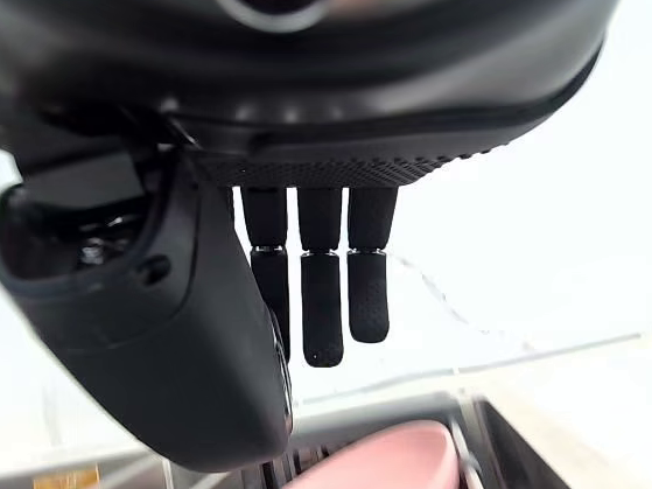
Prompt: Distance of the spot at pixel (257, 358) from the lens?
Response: about 71 millimetres

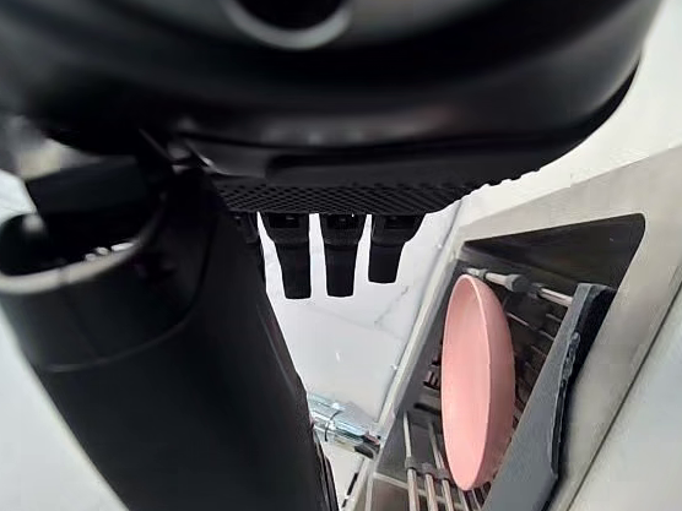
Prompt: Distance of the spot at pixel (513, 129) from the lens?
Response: about 57 millimetres

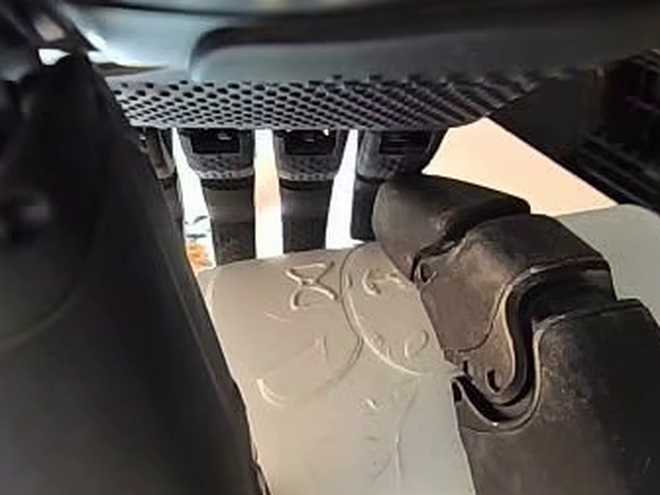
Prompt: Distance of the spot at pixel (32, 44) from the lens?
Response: about 51 millimetres

